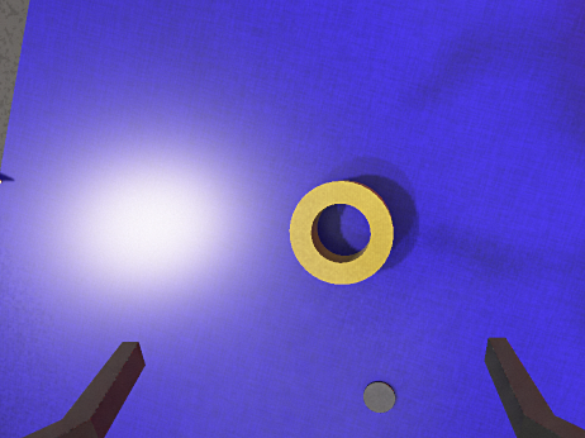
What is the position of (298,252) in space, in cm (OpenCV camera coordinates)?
(0.4, 1.8, 22.4)

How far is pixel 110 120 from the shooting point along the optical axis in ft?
0.859

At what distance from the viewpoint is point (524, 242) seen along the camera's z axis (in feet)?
0.702

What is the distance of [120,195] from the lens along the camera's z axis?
0.266 m

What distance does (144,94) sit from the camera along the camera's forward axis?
255mm

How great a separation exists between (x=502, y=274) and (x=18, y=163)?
30.2 cm

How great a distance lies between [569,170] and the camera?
20.5 cm

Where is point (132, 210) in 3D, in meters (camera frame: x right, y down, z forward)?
(-0.097, -0.005, 0.265)

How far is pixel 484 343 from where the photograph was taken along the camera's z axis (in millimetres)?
225

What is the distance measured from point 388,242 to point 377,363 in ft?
0.257

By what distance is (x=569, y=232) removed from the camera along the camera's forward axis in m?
0.208

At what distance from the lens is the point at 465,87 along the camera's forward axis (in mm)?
212

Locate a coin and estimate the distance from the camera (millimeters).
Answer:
[379,396], 241 millimeters
